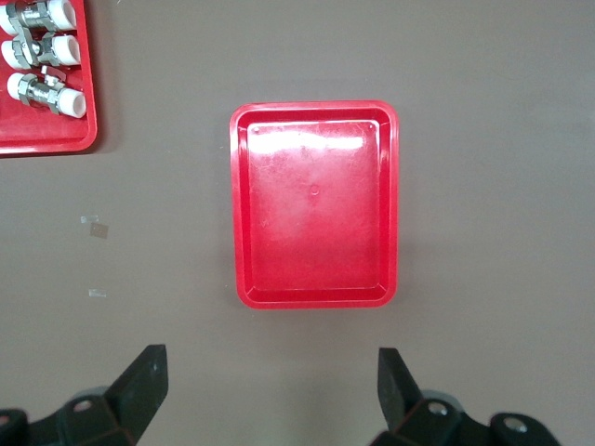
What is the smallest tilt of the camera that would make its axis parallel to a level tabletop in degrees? 83 degrees
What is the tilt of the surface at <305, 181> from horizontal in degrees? 0 degrees
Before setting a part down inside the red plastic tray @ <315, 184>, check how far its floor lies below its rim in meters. 0.031m
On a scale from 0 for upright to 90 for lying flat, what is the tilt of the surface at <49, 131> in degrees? 89 degrees
